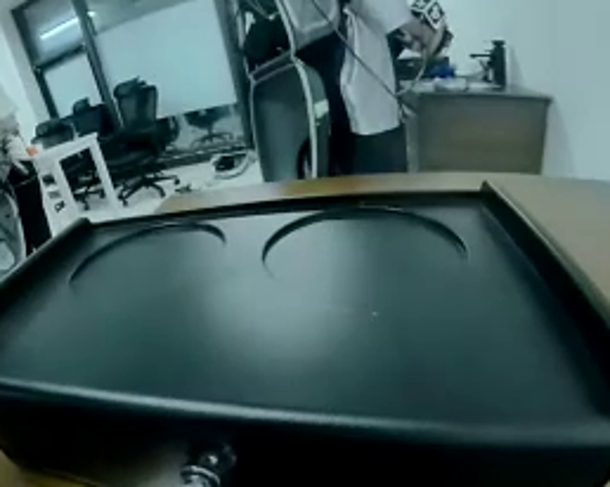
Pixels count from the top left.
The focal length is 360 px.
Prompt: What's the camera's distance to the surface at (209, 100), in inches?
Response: Estimated at 152.0 in.

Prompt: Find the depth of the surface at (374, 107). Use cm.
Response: Approximately 95.3 cm.

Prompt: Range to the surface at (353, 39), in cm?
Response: 89.1 cm from the camera.

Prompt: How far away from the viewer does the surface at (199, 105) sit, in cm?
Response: Somewhere near 388.1 cm.

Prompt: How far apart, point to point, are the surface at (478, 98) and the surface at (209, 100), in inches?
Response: 128.0 in

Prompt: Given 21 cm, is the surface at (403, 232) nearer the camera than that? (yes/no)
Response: Yes

